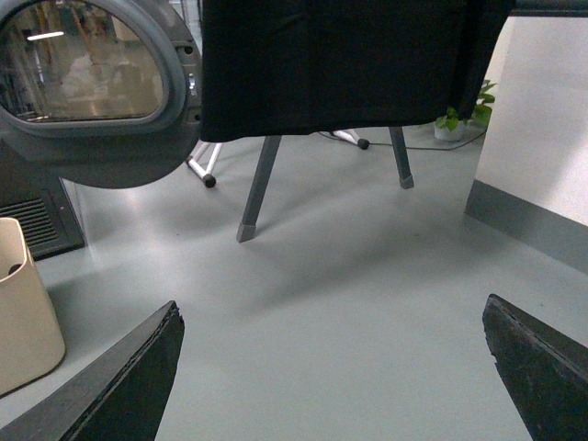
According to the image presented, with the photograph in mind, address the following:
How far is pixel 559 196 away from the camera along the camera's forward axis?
3.116 feet

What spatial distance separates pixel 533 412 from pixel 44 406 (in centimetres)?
10.0

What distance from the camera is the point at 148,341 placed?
81 mm

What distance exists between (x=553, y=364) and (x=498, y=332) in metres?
0.016

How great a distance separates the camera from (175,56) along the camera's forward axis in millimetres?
641

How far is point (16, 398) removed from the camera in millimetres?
700

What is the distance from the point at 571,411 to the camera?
72 millimetres

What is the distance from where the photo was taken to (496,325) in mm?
92

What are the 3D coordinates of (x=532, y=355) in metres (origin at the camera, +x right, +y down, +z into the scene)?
(0.053, 0.029, 0.081)

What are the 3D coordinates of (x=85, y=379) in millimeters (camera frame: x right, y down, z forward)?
(-41, 30, 71)

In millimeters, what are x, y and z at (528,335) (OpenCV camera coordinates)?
(52, 25, 81)

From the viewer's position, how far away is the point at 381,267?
947 mm

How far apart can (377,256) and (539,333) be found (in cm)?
92.7

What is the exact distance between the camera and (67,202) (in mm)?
1022

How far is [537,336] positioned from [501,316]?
0.011 meters

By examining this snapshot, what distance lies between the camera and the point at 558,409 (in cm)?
7.5
